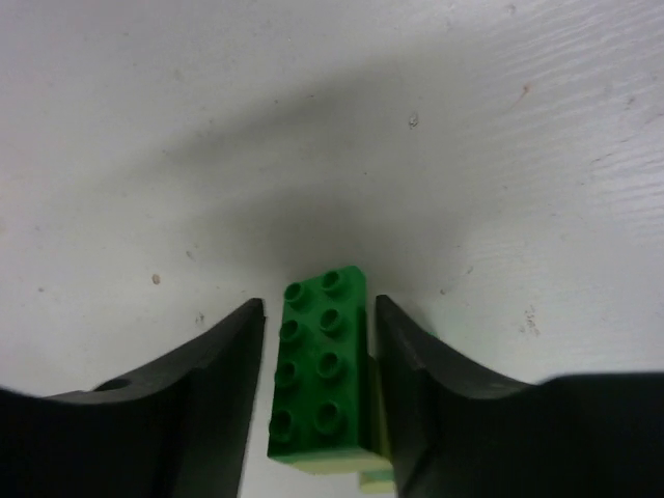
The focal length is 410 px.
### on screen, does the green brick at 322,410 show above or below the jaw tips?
below

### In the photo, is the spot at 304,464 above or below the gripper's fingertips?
below

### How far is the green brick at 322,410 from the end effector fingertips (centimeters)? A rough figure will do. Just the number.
4

